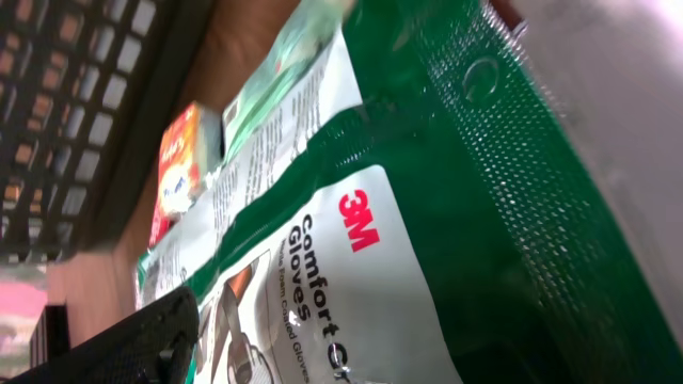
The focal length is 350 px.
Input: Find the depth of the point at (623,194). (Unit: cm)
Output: 10.4 centimeters
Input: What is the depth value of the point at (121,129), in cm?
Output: 33.1 centimeters
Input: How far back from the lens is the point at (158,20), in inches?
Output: 12.5 inches
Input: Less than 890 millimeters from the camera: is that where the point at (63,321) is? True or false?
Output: true
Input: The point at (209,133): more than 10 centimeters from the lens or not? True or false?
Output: true
